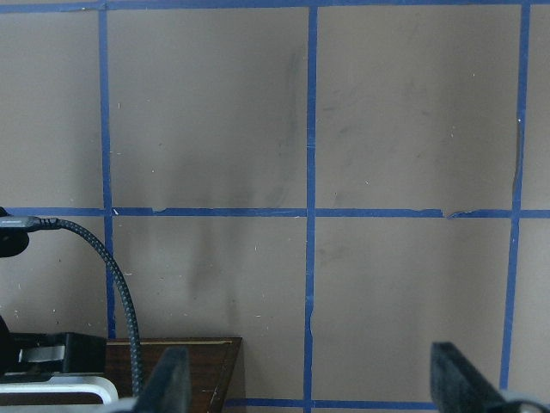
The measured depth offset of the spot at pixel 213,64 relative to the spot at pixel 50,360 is 17.1 cm.
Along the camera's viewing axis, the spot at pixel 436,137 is 45.9 cm out.
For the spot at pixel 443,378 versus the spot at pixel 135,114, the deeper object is the spot at pixel 135,114.
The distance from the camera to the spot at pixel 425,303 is 47.9 cm.
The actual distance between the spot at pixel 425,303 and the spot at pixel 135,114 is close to 41.2 cm.
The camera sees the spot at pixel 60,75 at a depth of 46.8 cm.
